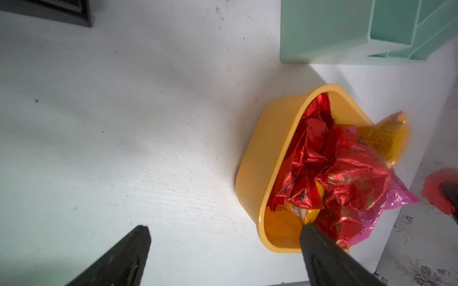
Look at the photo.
How deep is the red sachet near (x=309, y=156) relative to the fingertips, in the gripper's pointing direction? Tell me briefly. The red sachet near (x=309, y=156) is 5.0 cm ahead.
Quick one: lateral offset from the jaws to the red sachet near (x=309, y=156)? Tell me briefly. Something like 6.8 cm right.
Based on the hand-eye camera, up or down to aim at the red sachet near (x=309, y=156)? Tell me briefly. Move the hand up.
